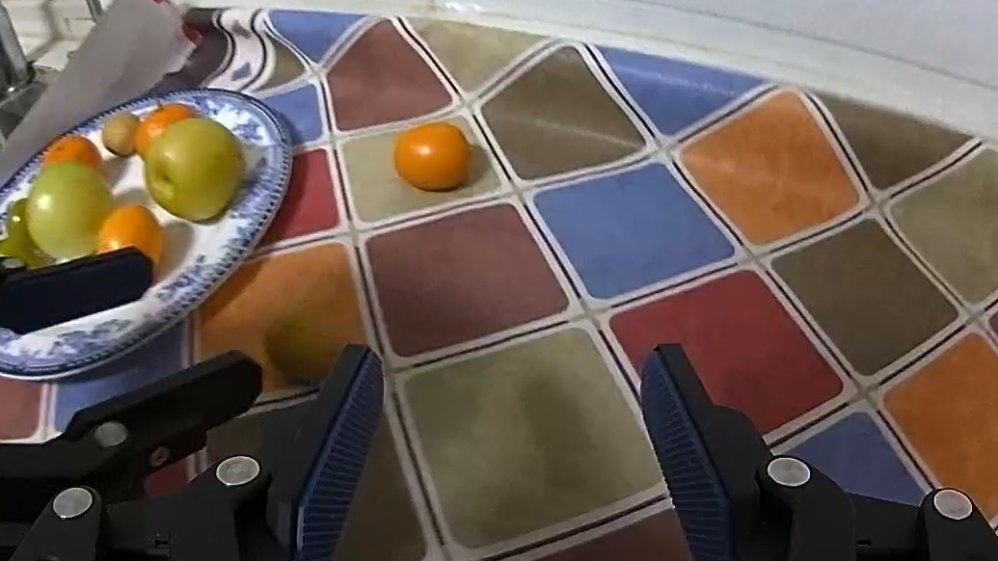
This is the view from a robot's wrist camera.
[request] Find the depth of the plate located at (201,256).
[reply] 24 centimeters
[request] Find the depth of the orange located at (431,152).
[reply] 26 centimeters
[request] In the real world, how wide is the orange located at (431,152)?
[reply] 4 centimeters
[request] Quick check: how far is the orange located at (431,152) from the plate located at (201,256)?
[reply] 11 centimeters
